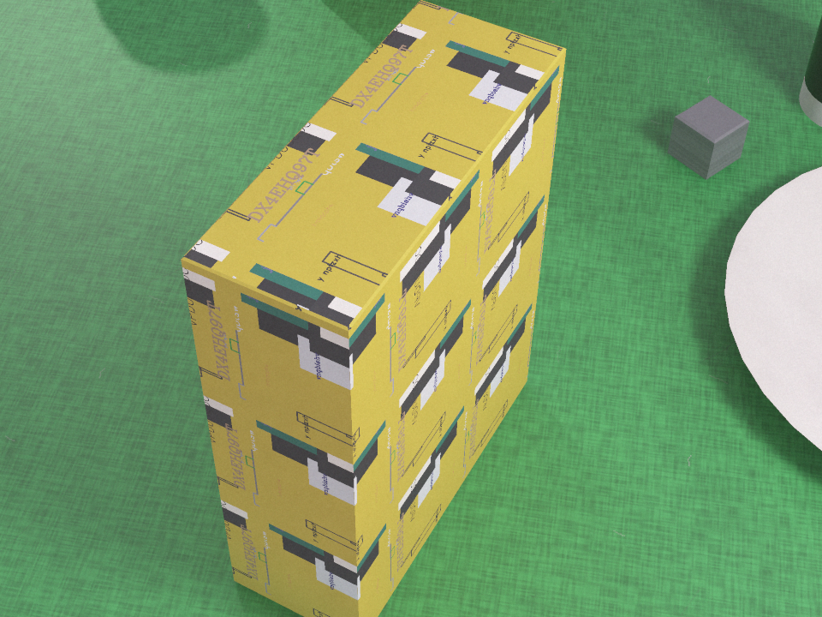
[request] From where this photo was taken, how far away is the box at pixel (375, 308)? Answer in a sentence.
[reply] The camera sees the box at pixel (375, 308) at a depth of 43.1 centimeters.
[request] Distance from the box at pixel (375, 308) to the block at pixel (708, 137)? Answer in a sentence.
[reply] A straight line from the block at pixel (708, 137) to the box at pixel (375, 308) would be 36.4 centimeters long.
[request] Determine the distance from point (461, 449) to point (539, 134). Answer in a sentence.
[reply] The actual distance between point (461, 449) and point (539, 134) is close to 15.0 centimeters.
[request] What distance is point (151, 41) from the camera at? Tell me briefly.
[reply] The camera is separated from point (151, 41) by 83.5 centimeters.
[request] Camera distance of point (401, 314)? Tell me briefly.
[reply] The distance between the lens and point (401, 314) is 45.5 centimeters.
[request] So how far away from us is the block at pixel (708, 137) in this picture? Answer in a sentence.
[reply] The block at pixel (708, 137) appears at a camera distance of 73.8 centimeters.
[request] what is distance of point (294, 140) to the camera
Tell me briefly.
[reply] The camera depth at point (294, 140) is 47.4 centimeters.
